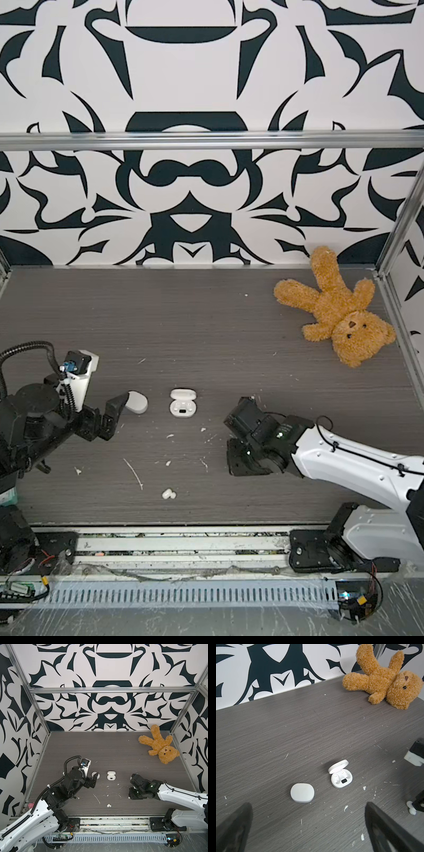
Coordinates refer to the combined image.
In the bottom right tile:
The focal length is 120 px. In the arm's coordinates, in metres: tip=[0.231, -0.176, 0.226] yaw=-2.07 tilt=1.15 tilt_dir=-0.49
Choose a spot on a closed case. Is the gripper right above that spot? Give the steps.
Closed case: at (302, 792)
Going straight down, the gripper lands at: (306, 832)
Error right in the image ≈ -0.011 m
Error up in the image ≈ 0.073 m
Image right, in the arm's axes = (cos(yaw), sin(yaw)) = (cos(-2.07), sin(-2.07)) = (-0.479, -0.878)
Image up, in the arm's axes = (-sin(yaw), cos(yaw)) = (0.878, -0.479)
Move = error right × image right + error up × image up = -0.011 × (-0.479, -0.878) + 0.073 × (0.878, -0.479) = (0.069, -0.025) m
Target = tip + move = (0.231, -0.176) + (0.069, -0.025) = (0.300, -0.201) m
Distance to move = √(0.069² + (-0.025)²) = 0.073 m
Lined up (within 0.02 m)? 0.073 ≥ 0.02, so no
